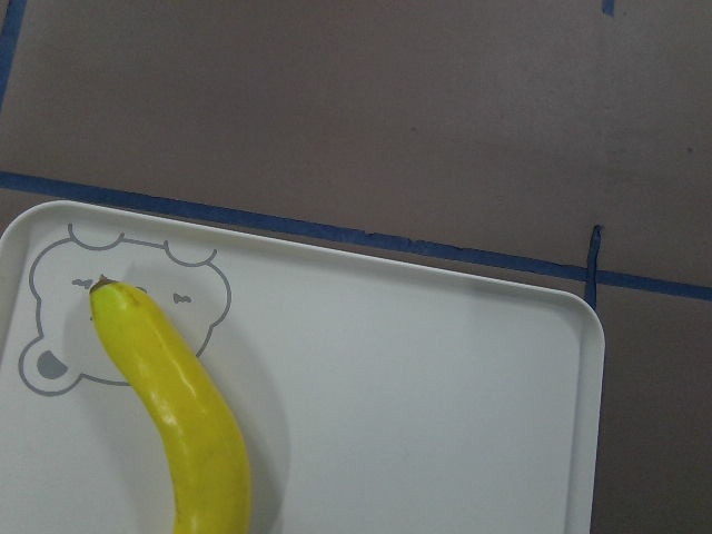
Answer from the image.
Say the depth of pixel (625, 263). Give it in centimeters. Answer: 37.7 cm, roughly.
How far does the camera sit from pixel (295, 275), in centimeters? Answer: Close to 32.8 cm.
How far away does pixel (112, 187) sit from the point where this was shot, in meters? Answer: Maybe 0.315 m.
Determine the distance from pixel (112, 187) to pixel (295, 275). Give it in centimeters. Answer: My estimate is 12.3 cm.
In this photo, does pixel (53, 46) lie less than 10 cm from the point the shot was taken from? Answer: No
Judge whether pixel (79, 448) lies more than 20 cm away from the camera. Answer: Yes
